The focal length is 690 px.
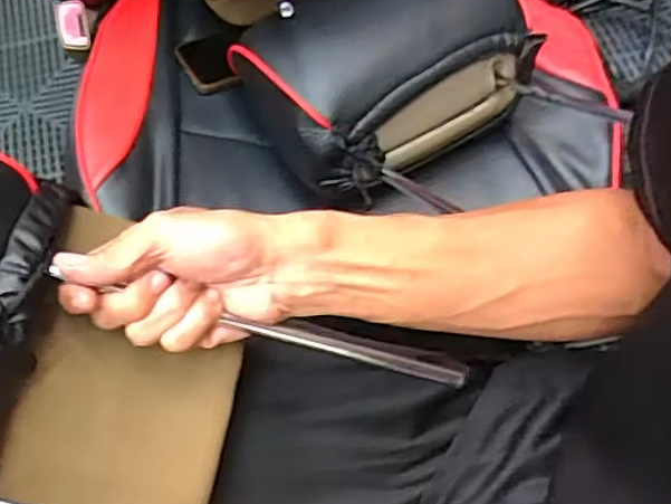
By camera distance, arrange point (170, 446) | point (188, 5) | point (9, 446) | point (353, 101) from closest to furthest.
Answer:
point (9, 446), point (170, 446), point (353, 101), point (188, 5)

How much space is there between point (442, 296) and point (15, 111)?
2.784 feet

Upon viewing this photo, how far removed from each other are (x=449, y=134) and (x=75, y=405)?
0.417 meters

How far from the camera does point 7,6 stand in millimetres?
1118

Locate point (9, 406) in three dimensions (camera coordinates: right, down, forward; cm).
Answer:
(-18.5, 8.8, 35.8)

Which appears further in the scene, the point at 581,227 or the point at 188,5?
the point at 188,5

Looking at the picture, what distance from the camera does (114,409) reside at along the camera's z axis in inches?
15.13

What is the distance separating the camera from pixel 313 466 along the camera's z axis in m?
0.478

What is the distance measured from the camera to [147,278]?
1.210ft

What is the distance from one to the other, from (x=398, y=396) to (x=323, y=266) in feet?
0.455

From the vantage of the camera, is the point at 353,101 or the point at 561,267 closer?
the point at 561,267

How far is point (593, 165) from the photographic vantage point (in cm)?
68.6

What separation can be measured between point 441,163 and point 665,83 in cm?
27.4

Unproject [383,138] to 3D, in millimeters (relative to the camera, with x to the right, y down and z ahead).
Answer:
(36, -95, 611)

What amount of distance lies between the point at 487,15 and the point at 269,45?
0.593 ft

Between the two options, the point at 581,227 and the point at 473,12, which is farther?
the point at 473,12

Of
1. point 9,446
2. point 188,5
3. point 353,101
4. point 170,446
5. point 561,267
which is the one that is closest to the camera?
point 9,446

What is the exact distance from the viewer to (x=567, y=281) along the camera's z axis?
0.432m

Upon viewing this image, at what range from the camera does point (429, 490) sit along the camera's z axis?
482 mm

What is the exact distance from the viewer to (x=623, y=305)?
1.446 ft

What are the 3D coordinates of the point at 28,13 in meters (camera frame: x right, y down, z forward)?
(-0.507, -0.391, 1.089)

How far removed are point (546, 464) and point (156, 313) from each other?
0.279 m

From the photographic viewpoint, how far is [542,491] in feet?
1.545
